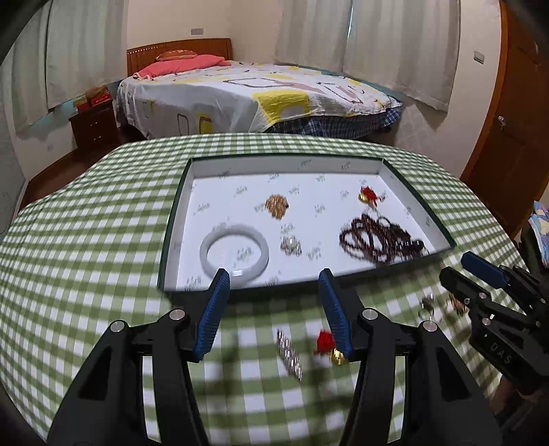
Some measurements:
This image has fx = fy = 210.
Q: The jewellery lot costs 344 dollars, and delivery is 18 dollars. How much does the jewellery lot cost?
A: 344 dollars
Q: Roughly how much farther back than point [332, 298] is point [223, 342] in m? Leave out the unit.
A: 0.058
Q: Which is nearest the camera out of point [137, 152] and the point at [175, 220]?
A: point at [175, 220]
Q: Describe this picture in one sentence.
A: A robot gripper reaches over a table with a green and white patterned cloth, where a black-rimmed white tray and several small trinkets lie, with a bed and curtains in the background.
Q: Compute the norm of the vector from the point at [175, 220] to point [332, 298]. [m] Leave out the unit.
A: 0.180
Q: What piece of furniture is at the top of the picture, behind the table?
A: A bed
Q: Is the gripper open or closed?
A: The gripper is open.
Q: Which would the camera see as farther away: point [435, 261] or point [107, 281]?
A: point [435, 261]
